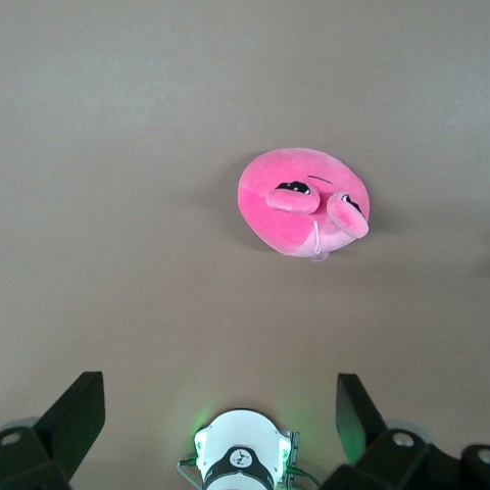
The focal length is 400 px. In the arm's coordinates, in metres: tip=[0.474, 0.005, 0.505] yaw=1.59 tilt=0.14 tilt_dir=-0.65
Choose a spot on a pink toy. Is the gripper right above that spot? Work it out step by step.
Pink toy: pixel (302, 201)
Where the gripper would land: (262, 237)
Error right in the picture ≈ 0.050 m
Error up in the picture ≈ 0.058 m
Picture right, in the arm's axes = (cos(yaw), sin(yaw)) = (cos(1.59), sin(1.59)) = (-0.019, 1.000)
Picture up, in the arm's axes = (-sin(yaw), cos(yaw)) = (-1.000, -0.019)
Move = error right * picture right + error up * picture up = 0.050 * (-0.019, 1.000) + 0.058 * (-1.000, -0.019) = (-0.059, 0.049) m
New position = tip + move = (0.474, 0.005) + (-0.059, 0.049) = (0.415, 0.054) m
Distance to move = sqrt((-0.059)^2 + 0.049^2) = 0.077 m
Lined up (within 0.02 m)? 0.077 >= 0.02, so no
